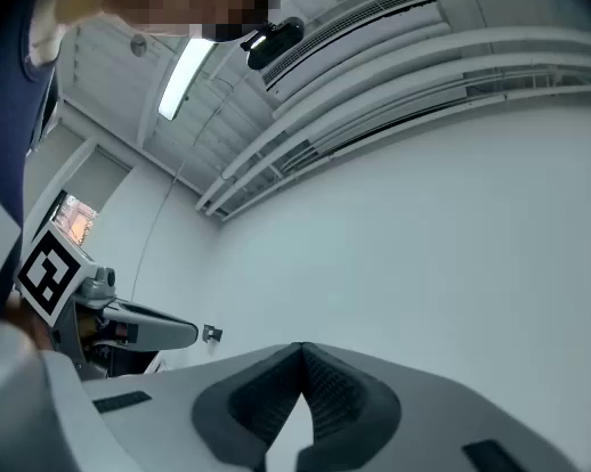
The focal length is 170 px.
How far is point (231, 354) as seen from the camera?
1.001m

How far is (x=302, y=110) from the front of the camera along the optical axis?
3.403 ft

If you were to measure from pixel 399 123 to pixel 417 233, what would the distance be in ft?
2.782

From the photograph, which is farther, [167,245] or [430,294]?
[167,245]

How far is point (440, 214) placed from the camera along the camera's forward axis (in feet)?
2.022

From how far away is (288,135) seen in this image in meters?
1.298

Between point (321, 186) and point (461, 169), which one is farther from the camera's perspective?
point (321, 186)

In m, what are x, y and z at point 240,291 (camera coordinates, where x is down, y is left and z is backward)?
(0.431, 0.444, -1.297)

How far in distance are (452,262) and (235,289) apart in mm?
1433

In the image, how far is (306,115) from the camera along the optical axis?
45.07 inches

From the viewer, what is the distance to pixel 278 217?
146.5 cm

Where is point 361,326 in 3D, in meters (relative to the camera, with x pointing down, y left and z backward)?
(0.364, -0.263, -0.604)

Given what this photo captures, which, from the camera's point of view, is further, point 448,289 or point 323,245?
point 323,245

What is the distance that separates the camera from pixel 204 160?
5.681 feet

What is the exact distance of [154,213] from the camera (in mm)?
1726

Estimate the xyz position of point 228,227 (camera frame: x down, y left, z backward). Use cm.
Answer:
(-12.1, 87.2, -221.0)

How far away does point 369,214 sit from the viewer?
878 millimetres

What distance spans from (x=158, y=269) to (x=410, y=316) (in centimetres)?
223.5

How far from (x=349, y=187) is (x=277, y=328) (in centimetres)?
97.6

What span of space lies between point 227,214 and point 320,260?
1.857 meters

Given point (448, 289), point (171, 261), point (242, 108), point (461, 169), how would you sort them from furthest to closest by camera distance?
1. point (171, 261)
2. point (242, 108)
3. point (461, 169)
4. point (448, 289)

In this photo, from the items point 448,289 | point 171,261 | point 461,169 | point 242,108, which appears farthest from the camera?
point 171,261

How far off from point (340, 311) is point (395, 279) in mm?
276
